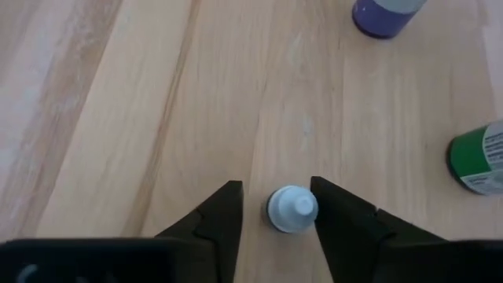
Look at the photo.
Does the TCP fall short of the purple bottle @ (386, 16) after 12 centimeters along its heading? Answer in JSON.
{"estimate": false}
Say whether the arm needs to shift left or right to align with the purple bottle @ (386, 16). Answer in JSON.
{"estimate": "right"}
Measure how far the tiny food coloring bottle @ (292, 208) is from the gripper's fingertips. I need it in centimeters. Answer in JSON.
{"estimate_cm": 1.8}
